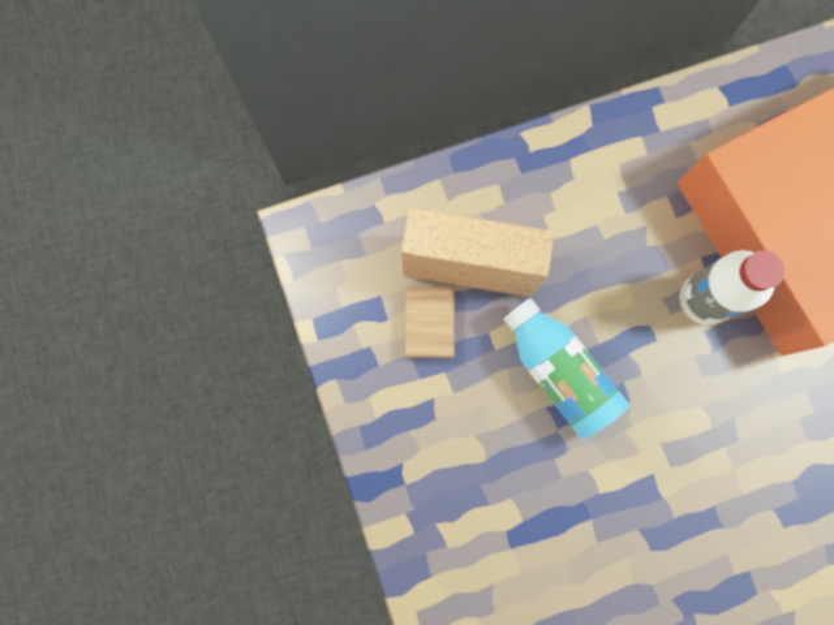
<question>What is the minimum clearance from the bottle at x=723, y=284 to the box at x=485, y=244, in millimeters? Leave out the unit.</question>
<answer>135</answer>
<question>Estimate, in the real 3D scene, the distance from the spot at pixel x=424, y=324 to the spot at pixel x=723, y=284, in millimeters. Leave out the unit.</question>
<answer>254</answer>
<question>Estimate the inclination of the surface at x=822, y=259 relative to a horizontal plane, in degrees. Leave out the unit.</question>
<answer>0</answer>
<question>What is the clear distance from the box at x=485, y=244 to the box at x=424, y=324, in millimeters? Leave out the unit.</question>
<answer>6</answer>
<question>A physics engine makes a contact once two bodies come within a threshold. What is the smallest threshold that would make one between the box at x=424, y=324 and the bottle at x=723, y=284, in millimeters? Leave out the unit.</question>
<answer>209</answer>
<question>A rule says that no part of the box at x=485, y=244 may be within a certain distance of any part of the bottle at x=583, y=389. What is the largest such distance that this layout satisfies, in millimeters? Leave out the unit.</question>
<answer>7</answer>
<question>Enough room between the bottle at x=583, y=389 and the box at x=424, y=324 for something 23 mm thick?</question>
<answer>Yes.</answer>
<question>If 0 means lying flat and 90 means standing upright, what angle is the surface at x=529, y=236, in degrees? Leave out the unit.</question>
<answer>0</answer>
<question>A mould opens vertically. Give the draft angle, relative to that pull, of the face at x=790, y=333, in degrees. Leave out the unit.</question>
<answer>0</answer>
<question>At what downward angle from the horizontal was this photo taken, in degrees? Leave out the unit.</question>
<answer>81</answer>
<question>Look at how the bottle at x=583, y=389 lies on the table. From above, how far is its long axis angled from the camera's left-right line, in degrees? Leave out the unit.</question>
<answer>53</answer>
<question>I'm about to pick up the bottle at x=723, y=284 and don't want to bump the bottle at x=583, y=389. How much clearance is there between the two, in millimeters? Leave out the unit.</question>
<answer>101</answer>
